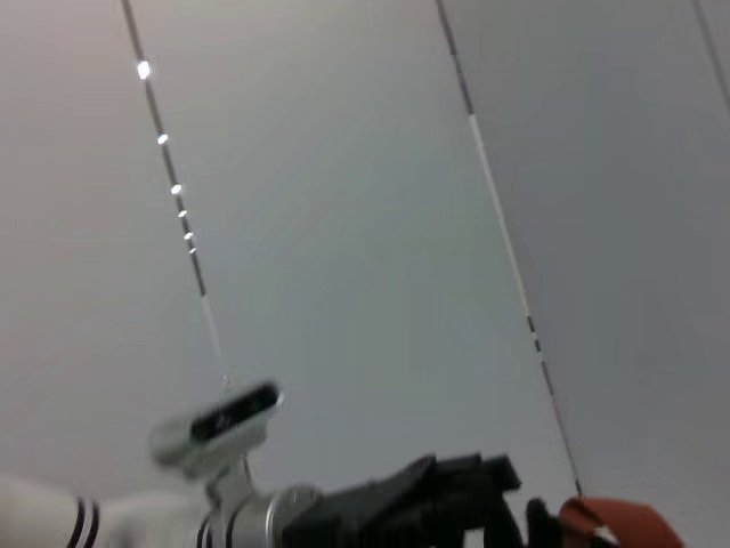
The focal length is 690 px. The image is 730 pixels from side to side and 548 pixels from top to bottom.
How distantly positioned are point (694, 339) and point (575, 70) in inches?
12.51

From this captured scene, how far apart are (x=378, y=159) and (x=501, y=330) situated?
0.886 feet

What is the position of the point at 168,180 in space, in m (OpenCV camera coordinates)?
(-0.238, -0.110, 0.803)

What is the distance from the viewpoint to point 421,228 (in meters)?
0.88

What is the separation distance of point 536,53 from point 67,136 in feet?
1.78

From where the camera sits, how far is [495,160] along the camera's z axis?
89.7 cm

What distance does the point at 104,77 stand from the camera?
0.79 m

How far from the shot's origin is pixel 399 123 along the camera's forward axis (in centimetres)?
88.2

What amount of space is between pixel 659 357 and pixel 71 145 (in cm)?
68.5

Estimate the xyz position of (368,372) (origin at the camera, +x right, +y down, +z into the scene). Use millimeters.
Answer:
(-6, 118, 842)

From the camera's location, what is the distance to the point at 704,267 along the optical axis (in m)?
0.69

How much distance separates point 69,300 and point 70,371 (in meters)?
0.08

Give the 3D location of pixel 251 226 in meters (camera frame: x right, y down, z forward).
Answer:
(-0.145, -0.059, 0.820)

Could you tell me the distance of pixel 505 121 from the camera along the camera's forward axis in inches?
34.15

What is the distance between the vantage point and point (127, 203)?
788mm

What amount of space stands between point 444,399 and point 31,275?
19.57 inches

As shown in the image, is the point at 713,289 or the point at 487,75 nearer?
the point at 713,289

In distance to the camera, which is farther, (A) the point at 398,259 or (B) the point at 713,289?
(A) the point at 398,259

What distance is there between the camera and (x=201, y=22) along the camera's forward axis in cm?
82.3

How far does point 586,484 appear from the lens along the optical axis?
871 millimetres

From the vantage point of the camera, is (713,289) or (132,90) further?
(132,90)
